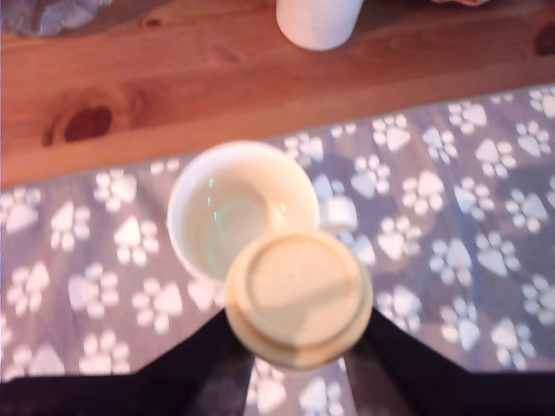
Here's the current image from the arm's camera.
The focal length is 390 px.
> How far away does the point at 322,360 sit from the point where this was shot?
approx. 3.1 in
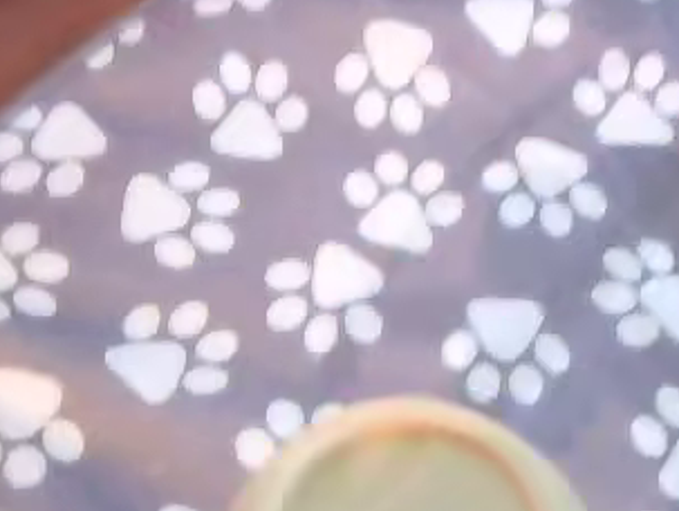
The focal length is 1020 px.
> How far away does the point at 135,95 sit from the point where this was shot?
approx. 11.7 in
